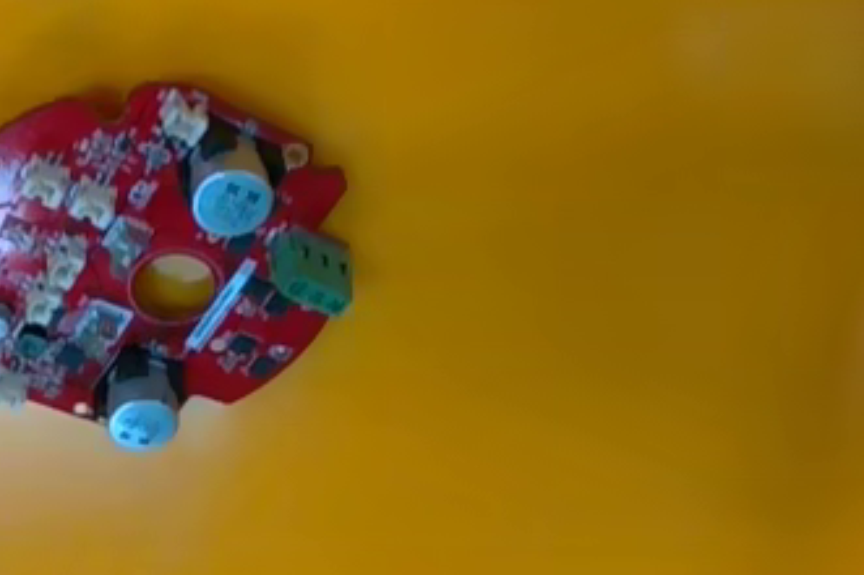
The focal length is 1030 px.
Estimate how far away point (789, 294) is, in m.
0.24
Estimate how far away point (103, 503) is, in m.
0.27
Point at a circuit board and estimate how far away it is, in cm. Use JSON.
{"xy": [50, 239], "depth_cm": 21.6}
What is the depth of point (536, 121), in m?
0.22
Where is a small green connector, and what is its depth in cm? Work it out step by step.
Location: (304, 267)
Endpoints: (271, 256), (352, 287)
Apparent size = √((352 − 271)² + (287 − 256)²) = 87 px
Real size ≈ 1.9 cm
Distance = focal length × real size ÷ apparent size = 1030 × 1.9 ÷ 87 = 22.5 cm
